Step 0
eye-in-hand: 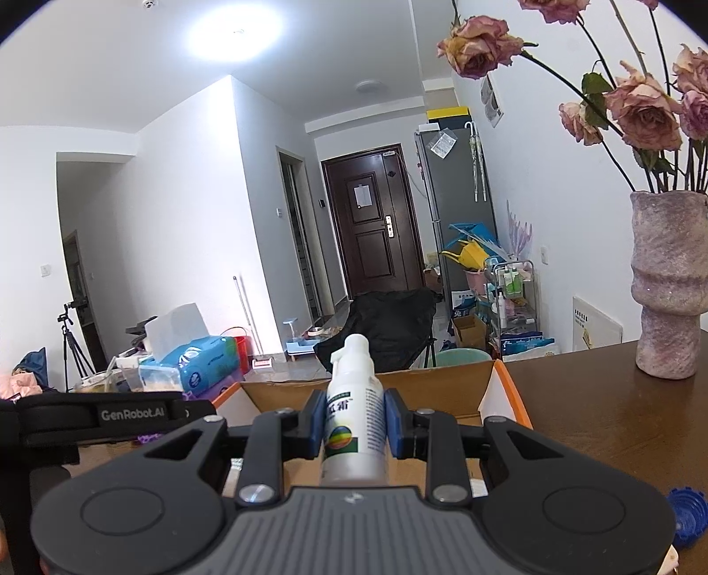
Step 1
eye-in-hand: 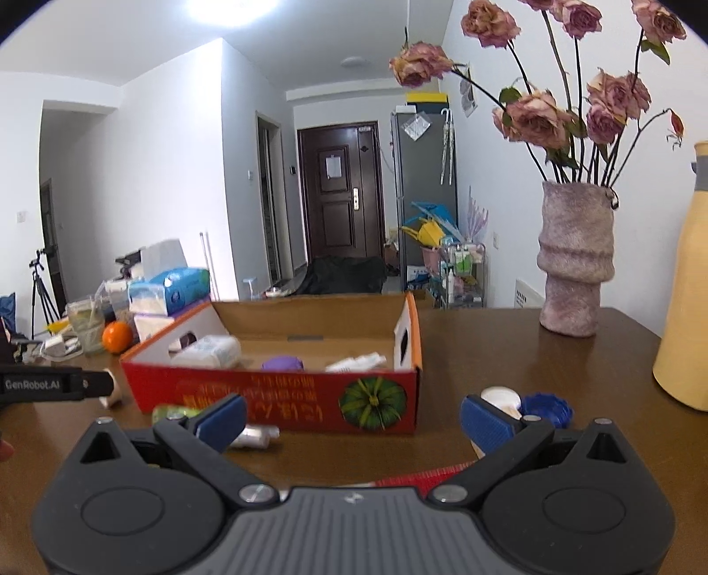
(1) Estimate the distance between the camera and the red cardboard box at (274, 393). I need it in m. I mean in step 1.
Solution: 0.28 m
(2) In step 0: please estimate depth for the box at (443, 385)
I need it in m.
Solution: 0.35 m
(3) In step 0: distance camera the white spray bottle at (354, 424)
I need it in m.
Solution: 0.11 m
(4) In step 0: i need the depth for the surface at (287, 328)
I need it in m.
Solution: 2.96 m
